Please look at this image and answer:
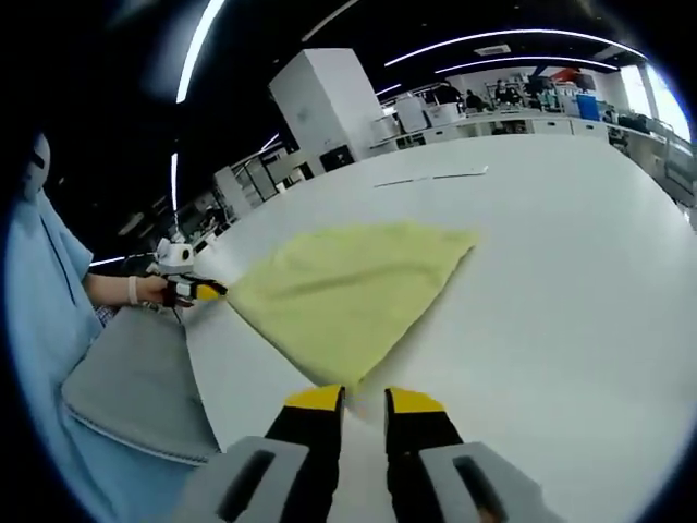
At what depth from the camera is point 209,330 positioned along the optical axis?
319 millimetres

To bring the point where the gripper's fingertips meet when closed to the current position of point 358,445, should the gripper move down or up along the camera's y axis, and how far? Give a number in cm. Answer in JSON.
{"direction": "down", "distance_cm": 5.0}

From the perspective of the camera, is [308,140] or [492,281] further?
[308,140]

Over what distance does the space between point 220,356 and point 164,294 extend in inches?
10.49

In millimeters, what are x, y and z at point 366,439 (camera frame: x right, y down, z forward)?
(4, 101, 118)

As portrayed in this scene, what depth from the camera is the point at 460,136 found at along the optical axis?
71.03 inches

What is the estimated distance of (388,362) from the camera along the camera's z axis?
160 mm

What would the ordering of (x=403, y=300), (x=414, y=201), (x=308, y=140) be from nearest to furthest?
1. (x=403, y=300)
2. (x=414, y=201)
3. (x=308, y=140)

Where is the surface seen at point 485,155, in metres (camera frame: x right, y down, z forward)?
(0.327, -0.320, 0.473)

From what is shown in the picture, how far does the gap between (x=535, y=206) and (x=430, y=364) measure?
25.4cm

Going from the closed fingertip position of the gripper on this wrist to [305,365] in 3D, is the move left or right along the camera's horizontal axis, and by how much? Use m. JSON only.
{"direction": "left", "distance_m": 0.058}

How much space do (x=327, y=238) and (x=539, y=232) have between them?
12.49 inches

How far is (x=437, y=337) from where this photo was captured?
0.160 metres

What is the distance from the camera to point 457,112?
5.721 feet

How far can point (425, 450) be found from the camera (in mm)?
56

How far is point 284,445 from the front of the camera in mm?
58

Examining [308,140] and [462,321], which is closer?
[462,321]

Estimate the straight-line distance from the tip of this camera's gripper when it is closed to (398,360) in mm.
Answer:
35

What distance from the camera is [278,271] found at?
35.9 cm

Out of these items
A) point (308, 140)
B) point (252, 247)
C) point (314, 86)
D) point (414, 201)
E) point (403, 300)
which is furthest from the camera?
point (308, 140)

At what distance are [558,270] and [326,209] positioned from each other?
52.9 centimetres

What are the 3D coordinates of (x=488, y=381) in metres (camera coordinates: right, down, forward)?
(0.080, 0.065, 0.116)

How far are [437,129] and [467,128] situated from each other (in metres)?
0.394

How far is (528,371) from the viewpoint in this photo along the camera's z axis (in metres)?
0.106

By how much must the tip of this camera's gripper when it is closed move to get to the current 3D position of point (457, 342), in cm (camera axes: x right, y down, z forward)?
(5.8, -0.9, 2.1)

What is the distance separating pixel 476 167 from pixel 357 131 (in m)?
2.641

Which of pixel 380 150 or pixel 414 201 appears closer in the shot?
pixel 414 201
